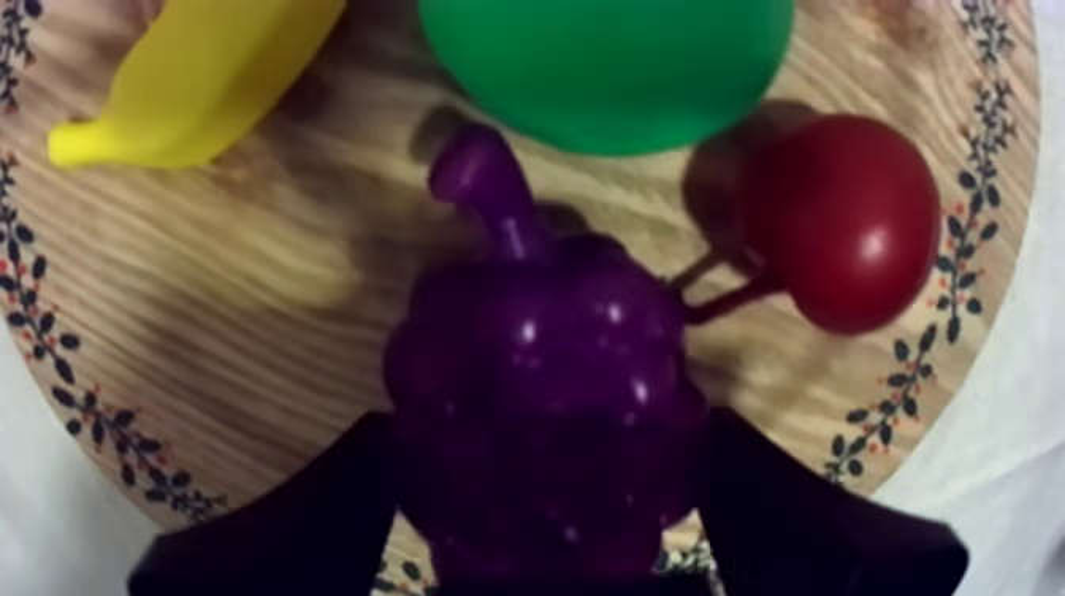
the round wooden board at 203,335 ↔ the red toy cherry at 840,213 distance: 16 cm
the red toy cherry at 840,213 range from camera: 11 cm
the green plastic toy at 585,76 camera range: 9 cm
